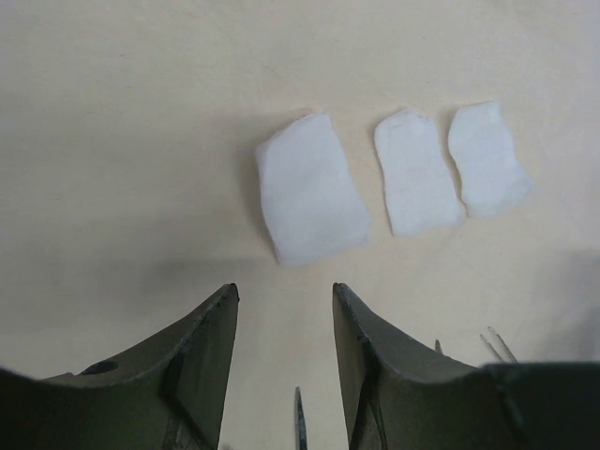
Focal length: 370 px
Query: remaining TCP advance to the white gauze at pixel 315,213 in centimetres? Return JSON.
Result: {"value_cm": 5.6}
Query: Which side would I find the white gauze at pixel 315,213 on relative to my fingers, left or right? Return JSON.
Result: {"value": "right"}
